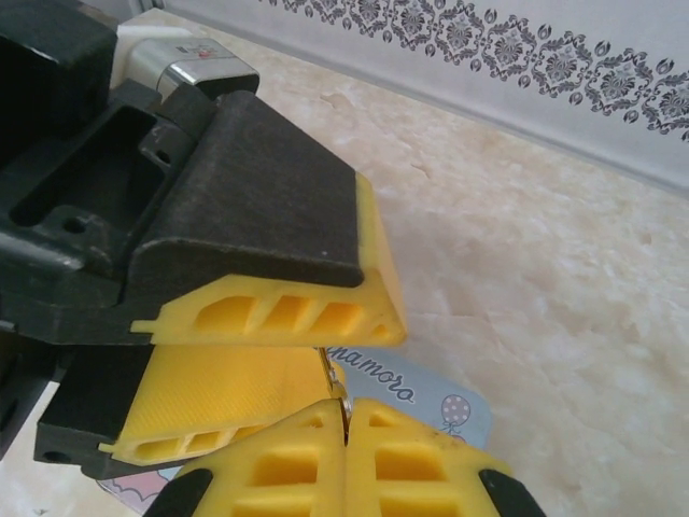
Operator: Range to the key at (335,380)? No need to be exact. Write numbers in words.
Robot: one hundred twenty-eight millimetres
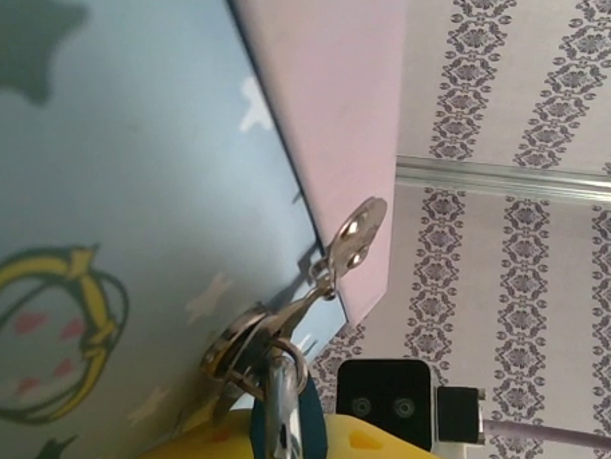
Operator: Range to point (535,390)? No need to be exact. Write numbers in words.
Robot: seven hundred fifty-six millimetres
